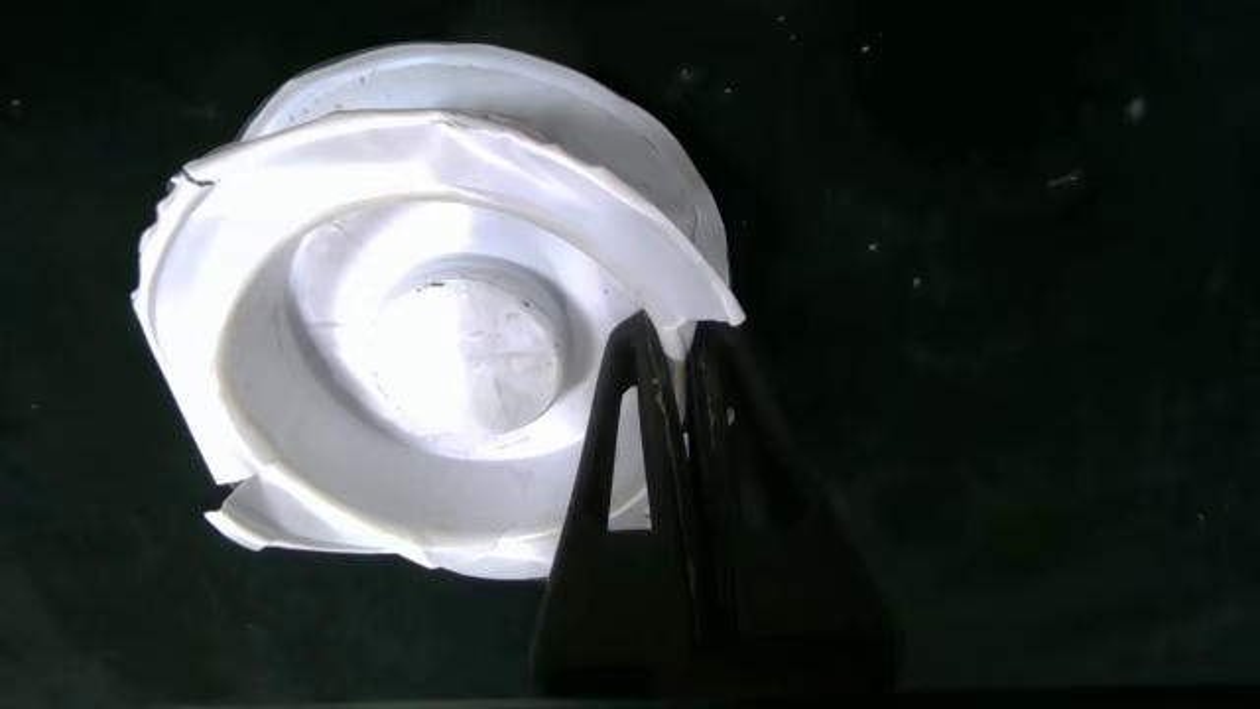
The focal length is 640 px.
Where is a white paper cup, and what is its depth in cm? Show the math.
Pixel: (426, 402)
Edge pixels: (235, 539), (587, 79)
Span in the image = √((587 − 235)² + (539 − 79)²) = 579 px
Physical span ≈ 11.9 cm
Depth = focal length × physical span / span in the image = 640 × 11.9 / 579 = 13.2 cm
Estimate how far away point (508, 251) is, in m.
0.121
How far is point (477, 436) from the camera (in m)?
0.139
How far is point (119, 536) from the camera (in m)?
0.208
